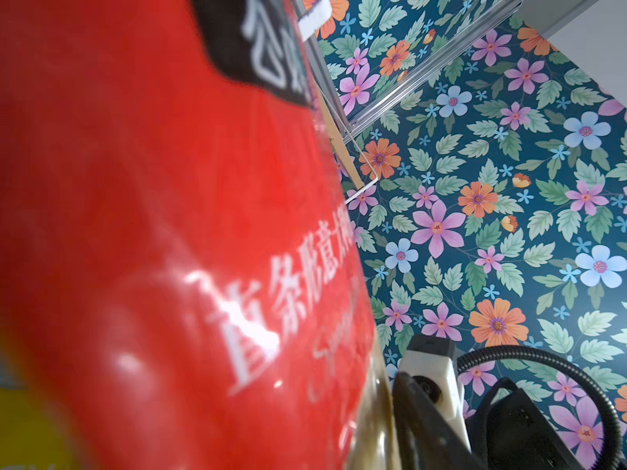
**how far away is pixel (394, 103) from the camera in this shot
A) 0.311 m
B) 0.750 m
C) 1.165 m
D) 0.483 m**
B)

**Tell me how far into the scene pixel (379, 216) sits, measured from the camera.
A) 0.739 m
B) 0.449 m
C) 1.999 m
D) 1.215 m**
A)

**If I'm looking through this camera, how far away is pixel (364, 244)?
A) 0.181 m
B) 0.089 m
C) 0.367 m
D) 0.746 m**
D)

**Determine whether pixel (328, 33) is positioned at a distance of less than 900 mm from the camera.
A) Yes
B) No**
A)

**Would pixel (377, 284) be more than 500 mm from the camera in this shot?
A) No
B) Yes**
B)

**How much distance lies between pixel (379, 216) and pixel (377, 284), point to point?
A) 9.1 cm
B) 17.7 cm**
B)

